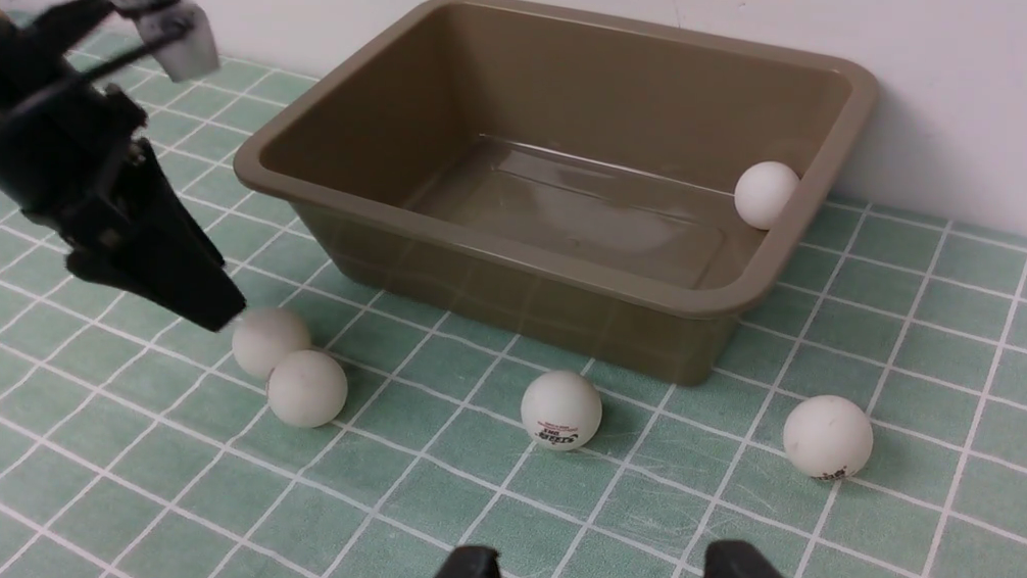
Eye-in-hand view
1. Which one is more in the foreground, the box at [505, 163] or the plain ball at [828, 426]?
The plain ball
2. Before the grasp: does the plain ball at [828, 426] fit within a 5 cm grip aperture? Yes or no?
Yes
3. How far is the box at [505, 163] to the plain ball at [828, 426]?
323 mm
